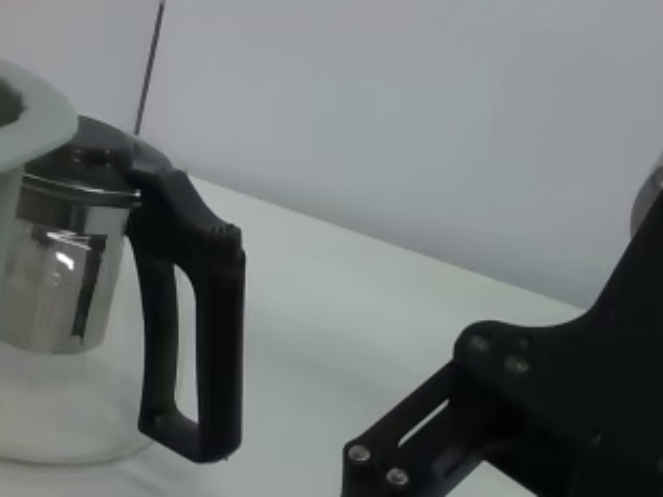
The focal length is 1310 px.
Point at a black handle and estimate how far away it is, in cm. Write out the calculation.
Location: (173, 229)
Opposite edges: (181, 172), (198, 462)
Size in the image = sqrt((198 - 181)^2 + (462 - 172)^2) = 290 px
Real size ≈ 10.9 cm
Depth = focal length * real size / size in the image = 1310 * 10.9 / 290 = 49.2 cm
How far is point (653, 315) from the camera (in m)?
0.31
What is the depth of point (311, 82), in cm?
87.9
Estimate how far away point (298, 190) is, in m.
0.91
